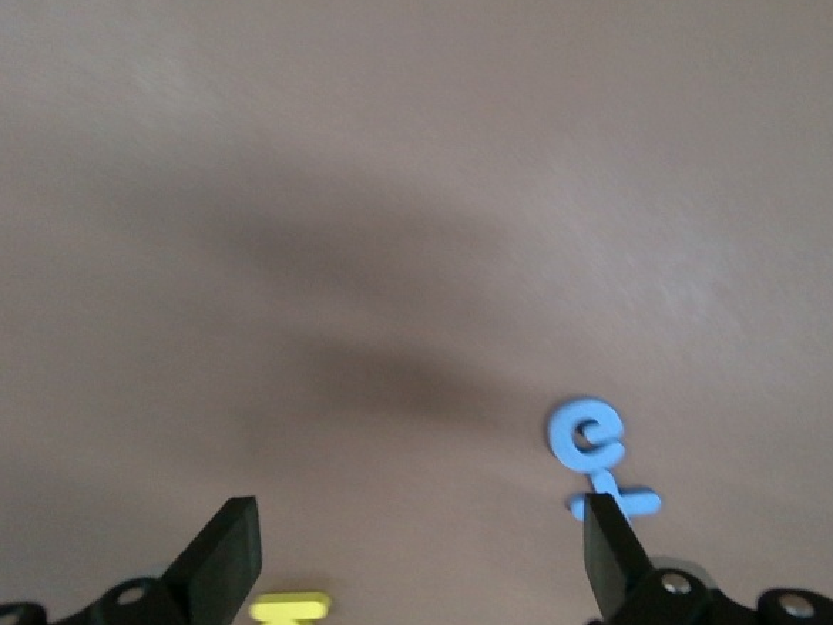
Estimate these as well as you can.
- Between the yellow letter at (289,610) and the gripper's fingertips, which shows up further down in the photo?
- The yellow letter at (289,610) is further down in the photo.
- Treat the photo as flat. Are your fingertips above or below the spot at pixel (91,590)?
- The fingertips appear above the spot at pixel (91,590) in the photo.
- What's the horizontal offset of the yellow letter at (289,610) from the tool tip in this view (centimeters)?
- About 6.8 cm left.
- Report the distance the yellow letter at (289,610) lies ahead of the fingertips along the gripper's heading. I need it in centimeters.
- Close to 8.3 cm.
